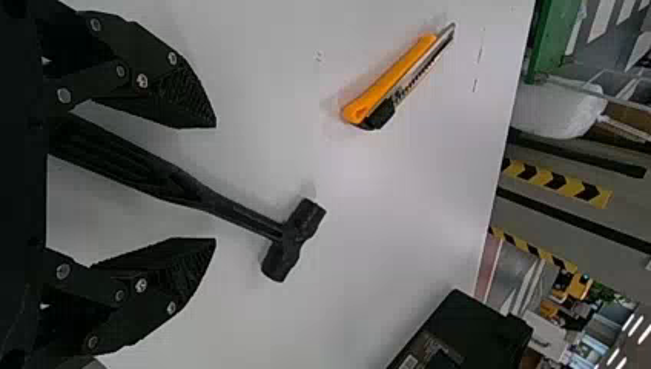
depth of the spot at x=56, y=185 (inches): 6
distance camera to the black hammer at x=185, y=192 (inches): 7
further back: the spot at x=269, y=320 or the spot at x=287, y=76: spot at x=269, y=320
